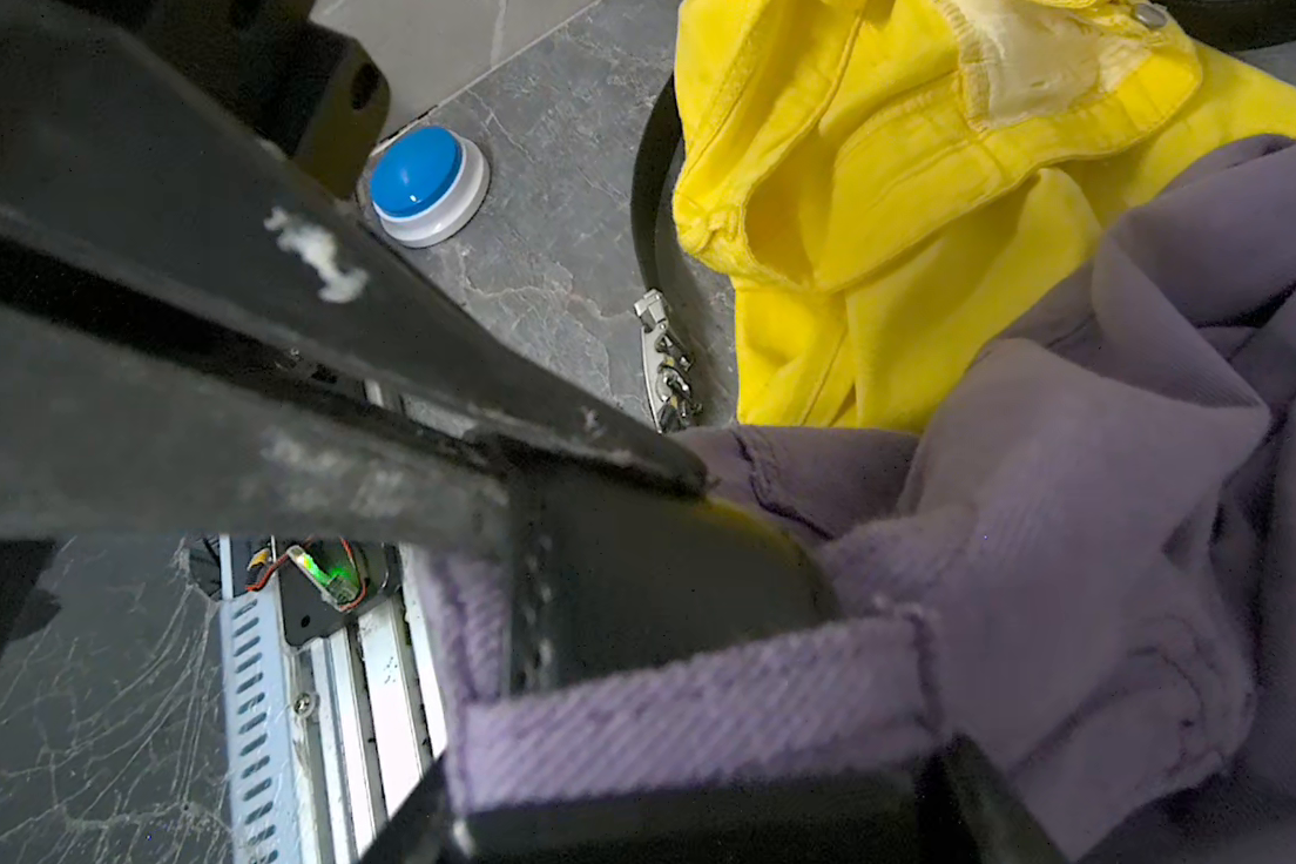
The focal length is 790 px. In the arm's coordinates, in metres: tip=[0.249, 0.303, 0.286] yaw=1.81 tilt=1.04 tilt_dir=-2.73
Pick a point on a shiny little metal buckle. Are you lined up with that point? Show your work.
Shiny little metal buckle: at (666, 360)
Spot straight below the gripper: (729, 765)
Offset right in the image ≈ -0.112 m
Offset up in the image ≈ 0.203 m
Image right, in the arm's axes = (cos(yaw), sin(yaw)) = (cos(1.81), sin(1.81)) = (-0.237, 0.972)
Image up, in the arm's axes = (-sin(yaw), cos(yaw)) = (-0.972, -0.237)
Move = offset right × image right + offset up × image up = -0.112 × (-0.237, 0.972) + 0.203 × (-0.972, -0.237) = (-0.171, -0.157) m
Goal = tip + move = (0.249, 0.303) + (-0.171, -0.157) = (0.078, 0.146) m
Distance to move = √((-0.171)² + (-0.157)²) = 0.232 m
Lined up (within 0.02 m)? 0.232 ≥ 0.02, so no
